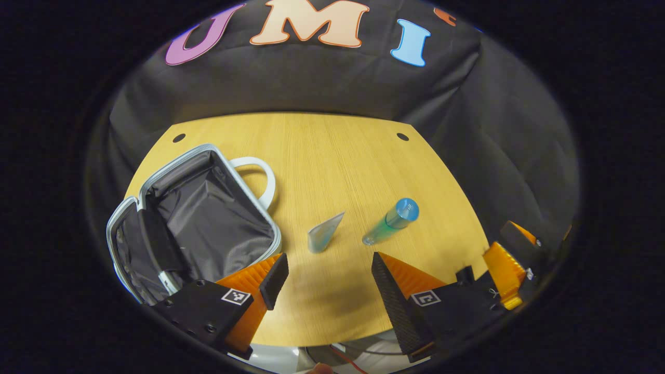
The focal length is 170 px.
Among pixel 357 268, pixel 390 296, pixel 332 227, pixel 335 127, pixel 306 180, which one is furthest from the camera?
pixel 335 127

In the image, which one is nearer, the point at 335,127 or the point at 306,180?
the point at 306,180

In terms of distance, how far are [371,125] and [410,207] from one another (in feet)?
1.64

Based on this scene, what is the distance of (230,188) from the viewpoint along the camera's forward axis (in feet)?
0.91

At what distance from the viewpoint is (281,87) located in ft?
1.40

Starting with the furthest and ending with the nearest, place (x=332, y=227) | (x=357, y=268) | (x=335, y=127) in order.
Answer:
(x=335, y=127)
(x=357, y=268)
(x=332, y=227)

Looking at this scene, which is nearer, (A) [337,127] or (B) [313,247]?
(B) [313,247]

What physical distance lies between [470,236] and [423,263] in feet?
0.71

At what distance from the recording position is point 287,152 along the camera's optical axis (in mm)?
403

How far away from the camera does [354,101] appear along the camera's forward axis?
0.51 meters

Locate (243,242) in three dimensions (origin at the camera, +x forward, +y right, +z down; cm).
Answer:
(23.7, -14.8, 10.2)

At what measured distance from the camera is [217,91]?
0.37 meters

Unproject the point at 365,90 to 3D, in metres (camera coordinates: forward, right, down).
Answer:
(0.466, 0.113, -0.380)

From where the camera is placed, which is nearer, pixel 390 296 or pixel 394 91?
pixel 390 296

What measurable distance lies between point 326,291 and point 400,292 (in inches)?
7.71

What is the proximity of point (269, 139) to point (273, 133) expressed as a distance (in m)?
0.04

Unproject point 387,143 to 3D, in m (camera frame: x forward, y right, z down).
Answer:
(0.522, 0.187, -0.177)

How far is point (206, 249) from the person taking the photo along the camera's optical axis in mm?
207

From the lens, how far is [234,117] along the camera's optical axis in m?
0.49

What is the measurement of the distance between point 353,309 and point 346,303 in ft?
0.06

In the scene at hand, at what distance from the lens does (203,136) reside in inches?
15.85

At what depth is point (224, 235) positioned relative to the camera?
0.23 meters

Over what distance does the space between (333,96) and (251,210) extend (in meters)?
0.49
